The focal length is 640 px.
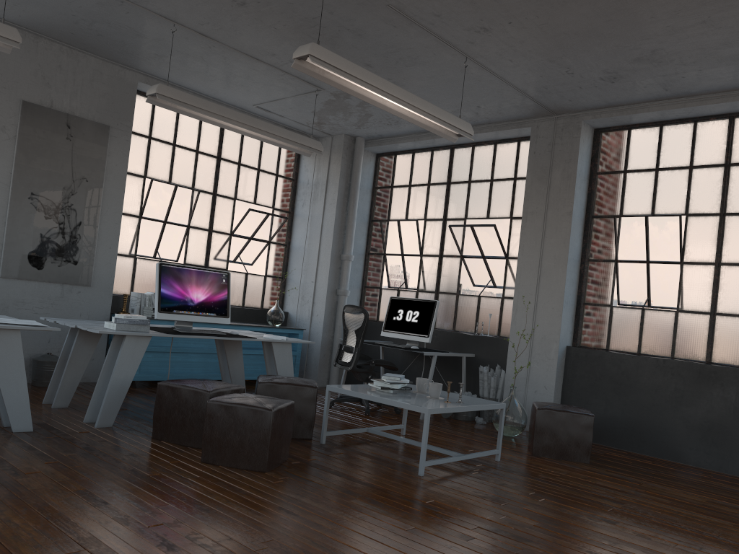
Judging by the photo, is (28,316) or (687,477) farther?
(28,316)

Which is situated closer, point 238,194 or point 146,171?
point 146,171

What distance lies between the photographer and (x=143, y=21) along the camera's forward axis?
5396mm

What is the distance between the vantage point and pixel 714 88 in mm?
5491

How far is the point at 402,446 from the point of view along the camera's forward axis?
5.07 m

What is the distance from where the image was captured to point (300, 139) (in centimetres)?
632

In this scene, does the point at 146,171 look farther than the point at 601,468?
Yes

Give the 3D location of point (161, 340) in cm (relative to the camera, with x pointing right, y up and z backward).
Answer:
(-216, -48, -664)

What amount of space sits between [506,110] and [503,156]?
2.63 feet

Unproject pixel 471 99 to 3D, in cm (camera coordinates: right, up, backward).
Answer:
(103, 196, -643)

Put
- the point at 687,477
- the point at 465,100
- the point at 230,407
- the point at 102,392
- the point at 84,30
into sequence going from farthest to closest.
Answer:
the point at 465,100 → the point at 84,30 → the point at 687,477 → the point at 102,392 → the point at 230,407

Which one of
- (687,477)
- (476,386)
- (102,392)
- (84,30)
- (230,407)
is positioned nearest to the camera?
(230,407)

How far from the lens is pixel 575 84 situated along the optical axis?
5.75 m

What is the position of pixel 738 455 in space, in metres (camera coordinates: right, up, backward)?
(3.10, -1.35, -5.37)

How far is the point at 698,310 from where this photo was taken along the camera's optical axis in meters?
5.83

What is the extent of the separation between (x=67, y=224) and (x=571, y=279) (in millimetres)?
5035

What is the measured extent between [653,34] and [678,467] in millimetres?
3517

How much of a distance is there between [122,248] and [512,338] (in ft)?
14.2

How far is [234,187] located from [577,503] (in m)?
5.72

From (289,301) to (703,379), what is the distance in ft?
16.7

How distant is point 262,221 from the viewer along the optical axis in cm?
814

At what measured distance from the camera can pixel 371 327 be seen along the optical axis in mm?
8286

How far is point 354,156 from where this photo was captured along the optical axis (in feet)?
27.2
